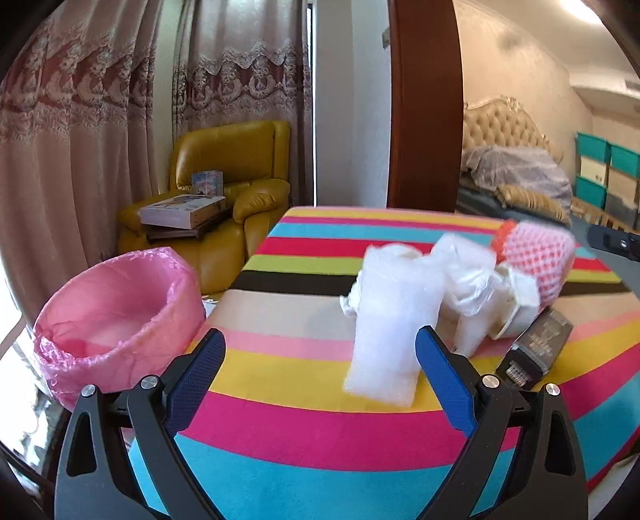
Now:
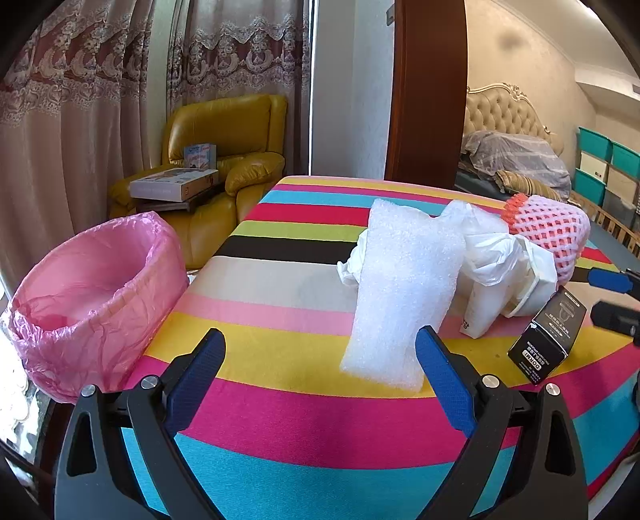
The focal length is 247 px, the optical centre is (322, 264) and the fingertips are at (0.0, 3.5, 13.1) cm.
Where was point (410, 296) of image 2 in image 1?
[398, 329]
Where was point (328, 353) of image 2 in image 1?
[332, 376]
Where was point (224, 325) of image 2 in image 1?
[242, 353]
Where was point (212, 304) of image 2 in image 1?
[230, 335]
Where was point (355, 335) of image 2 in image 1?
[355, 361]
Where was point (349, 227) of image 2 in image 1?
[351, 259]
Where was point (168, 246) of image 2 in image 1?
[187, 282]
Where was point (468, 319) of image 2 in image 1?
[456, 343]
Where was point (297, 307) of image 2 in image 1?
[305, 337]
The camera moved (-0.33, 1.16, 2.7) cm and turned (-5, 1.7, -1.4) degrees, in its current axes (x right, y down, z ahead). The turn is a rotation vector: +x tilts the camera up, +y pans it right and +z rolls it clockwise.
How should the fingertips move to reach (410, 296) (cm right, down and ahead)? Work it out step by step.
In image 1: (398, 329)
Lens distortion: small
Without the rotation = (398, 329) rotated by (5, -1.7, 1.4) degrees = (387, 308)
Disparity in x = 387 - 410 = -23 px
Pixels from centre = 387 - 322 = 65 px
Depth = (focal length · move right - pixels from centre · move ahead) / disparity = (247 · (-0.33) - 65 · 2.7) / (-23) = (-81.51 - 175.5) / (-23) = -257.01 / (-23) = 11.2 cm
Right of the camera ≈ 4.2 cm
Down from the camera ≈ 1.5 cm
Offset = (right, down, depth) - fingertips = (4.2, 1.5, 11.2) - (0.0, 3.5, 13.1) = (4.2, -2.0, -1.9) cm
Between the fingers? no
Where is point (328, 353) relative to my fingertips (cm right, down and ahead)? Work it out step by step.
In image 1: (332, 376)
Lens distortion: small
Without the rotation = (332, 376) rotated by (5, -1.7, 1.4) degrees = (322, 351)
Disparity in x = 322 - 328 = -6 px, too small to triangulate
Depth by eye ≈ 14.6 cm
Right of the camera ≈ 0.4 cm
Down from the camera ≈ 5.5 cm
Offset = (right, down, depth) - fingertips = (0.4, 5.5, 14.6) - (0.0, 3.5, 13.1) = (0.4, 2.0, 1.5) cm
Between the fingers? no
